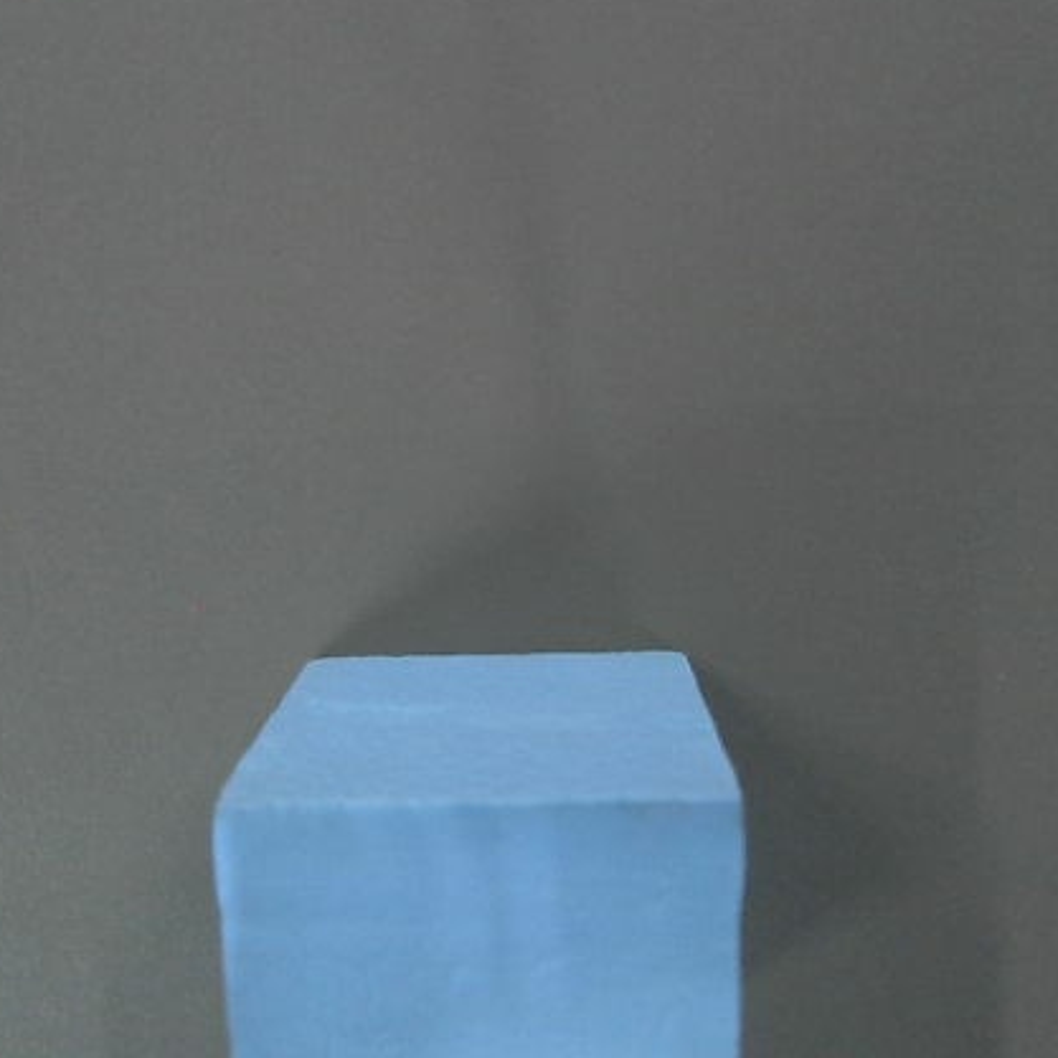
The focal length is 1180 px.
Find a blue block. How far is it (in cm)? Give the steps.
Pixel: (480, 853)
Opposite edges: (216, 855), (742, 855)
Size in pixels = 742 - 216 = 526 px
True size ~ 5.6 cm
Depth = focal length * true size / size in pixels = 1180 * 5.6 / 526 = 12.6 cm
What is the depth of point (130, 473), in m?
0.189
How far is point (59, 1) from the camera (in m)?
0.182
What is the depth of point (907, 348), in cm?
18.1
